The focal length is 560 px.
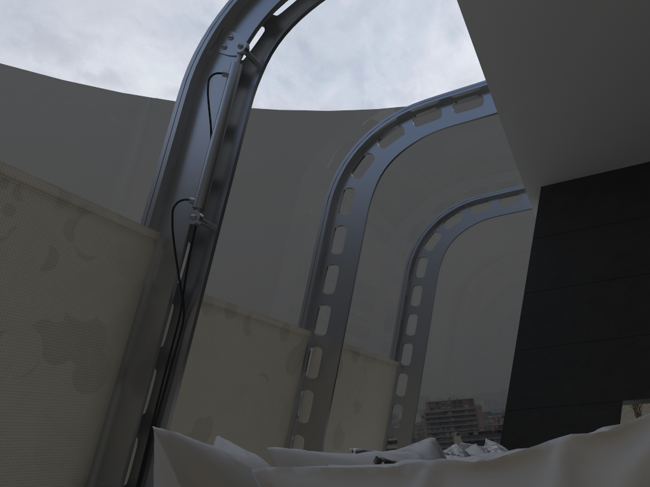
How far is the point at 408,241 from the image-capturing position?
560 centimetres

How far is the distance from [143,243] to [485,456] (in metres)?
2.10

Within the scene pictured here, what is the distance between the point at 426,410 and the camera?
534 centimetres

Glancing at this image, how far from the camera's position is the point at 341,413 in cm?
447

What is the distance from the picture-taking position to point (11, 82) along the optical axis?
2.01 metres

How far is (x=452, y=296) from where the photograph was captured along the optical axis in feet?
18.2

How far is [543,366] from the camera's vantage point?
425 centimetres

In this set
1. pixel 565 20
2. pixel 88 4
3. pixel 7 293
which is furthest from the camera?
pixel 565 20

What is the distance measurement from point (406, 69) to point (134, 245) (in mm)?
2157

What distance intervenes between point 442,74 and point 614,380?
2480mm

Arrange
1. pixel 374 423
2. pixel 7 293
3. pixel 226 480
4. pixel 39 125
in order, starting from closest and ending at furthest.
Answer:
pixel 226 480 < pixel 7 293 < pixel 39 125 < pixel 374 423

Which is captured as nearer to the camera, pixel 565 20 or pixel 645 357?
pixel 565 20

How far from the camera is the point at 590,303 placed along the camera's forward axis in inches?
167

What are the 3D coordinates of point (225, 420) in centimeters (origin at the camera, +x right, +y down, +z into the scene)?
(-56, 99, 315)

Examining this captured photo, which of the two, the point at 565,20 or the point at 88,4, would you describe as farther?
the point at 565,20

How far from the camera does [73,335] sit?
223cm

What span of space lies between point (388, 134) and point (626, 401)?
2613 mm

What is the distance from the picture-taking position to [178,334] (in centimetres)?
250

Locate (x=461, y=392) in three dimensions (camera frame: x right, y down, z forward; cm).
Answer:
(127, 139, 524)

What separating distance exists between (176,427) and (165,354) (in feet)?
1.68

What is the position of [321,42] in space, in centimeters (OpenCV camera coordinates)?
(-2, -118, 329)

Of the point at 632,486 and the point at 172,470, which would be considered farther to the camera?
the point at 172,470

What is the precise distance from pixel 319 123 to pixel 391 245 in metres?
1.88
